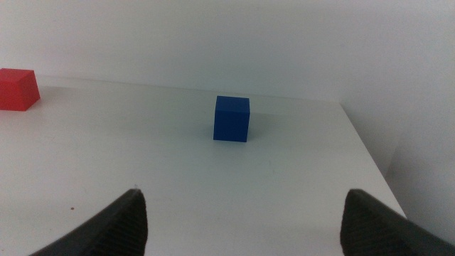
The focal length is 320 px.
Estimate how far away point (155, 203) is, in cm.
36.0
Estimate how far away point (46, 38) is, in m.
0.604
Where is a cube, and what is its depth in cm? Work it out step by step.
Location: (232, 106)
Endpoints: (230, 140), (233, 97)
Span in the image = √((233 - 230)² + (140 - 97)²) = 43 px
True span ≈ 6.6 cm
Distance = focal length · true span / span in the image = 320 · 6.6 / 43 = 49.1 cm
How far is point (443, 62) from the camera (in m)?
0.559
